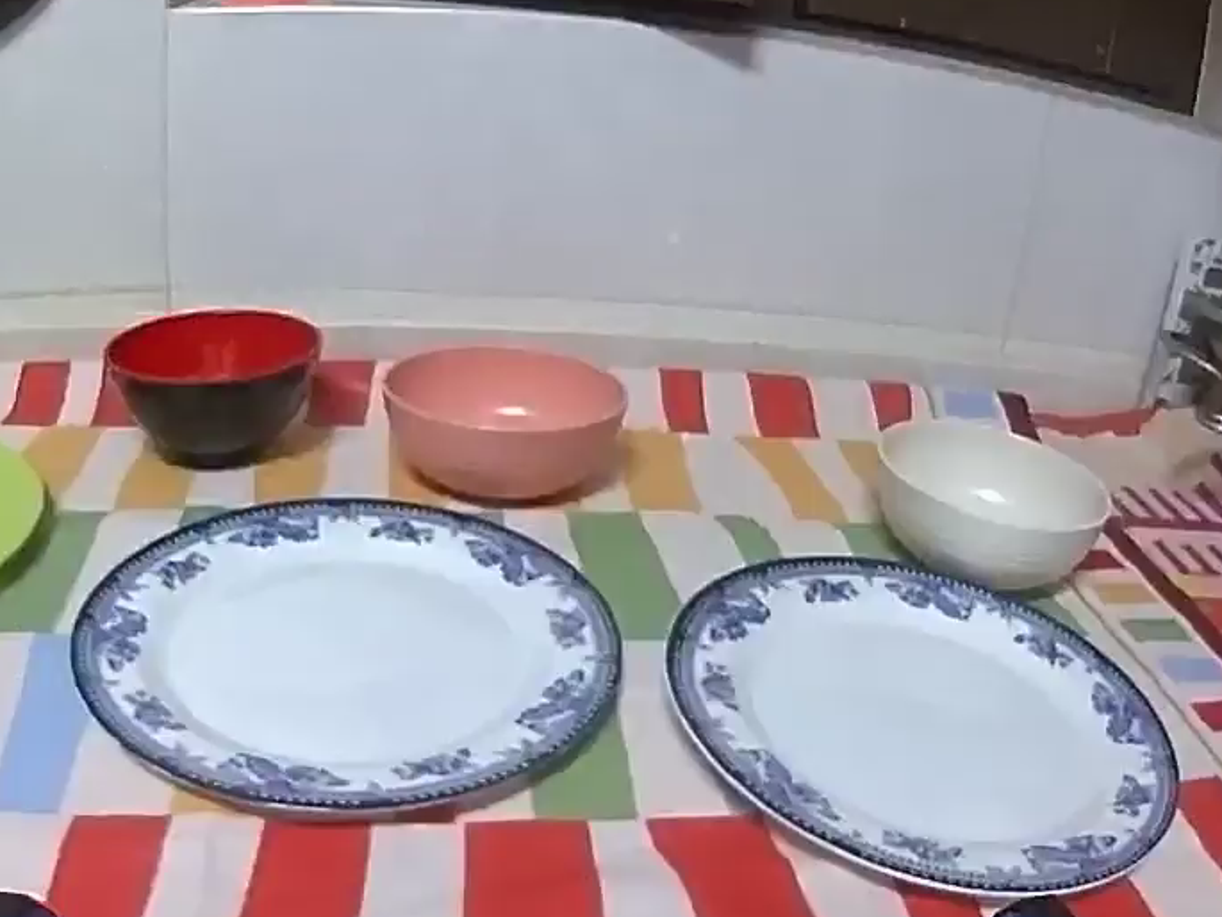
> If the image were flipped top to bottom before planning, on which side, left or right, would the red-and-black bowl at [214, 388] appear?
Left
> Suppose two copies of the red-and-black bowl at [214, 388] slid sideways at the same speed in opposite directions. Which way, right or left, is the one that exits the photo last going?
Right
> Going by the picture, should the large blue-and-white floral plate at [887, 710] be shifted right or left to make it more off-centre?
Right
